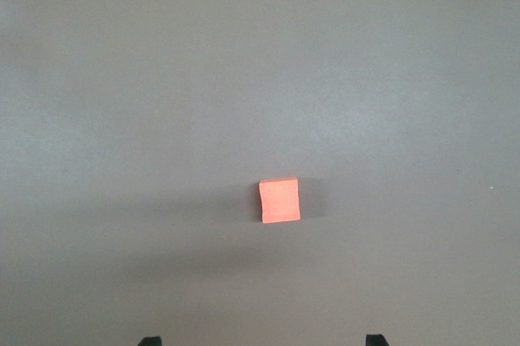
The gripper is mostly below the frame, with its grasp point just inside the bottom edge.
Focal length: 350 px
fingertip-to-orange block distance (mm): 378
